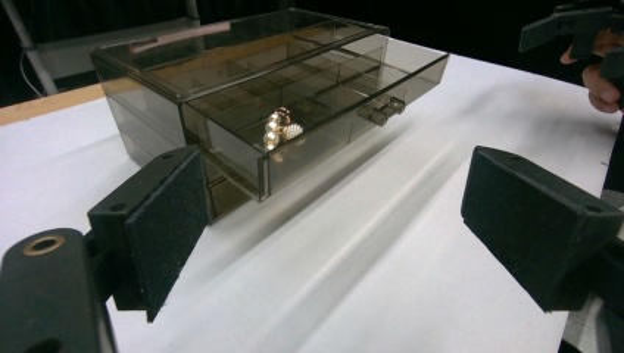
| estimated depth of the box located at (249, 96) | 229 millimetres |
| Euclidean distance the surface at (371, 106) to the box located at (249, 96) | 87 millimetres |
| camera-to-gold trinket located at (278, 130) distance | 212 millimetres |
| the surface at (409, 136)–the gold trinket located at (278, 130) distance | 201 millimetres |
| the surface at (97, 36) vs the surface at (409, 136) farther | the surface at (97, 36) |
| depth margin the surface at (605, 152) over the surface at (371, 106) | 131 millimetres |
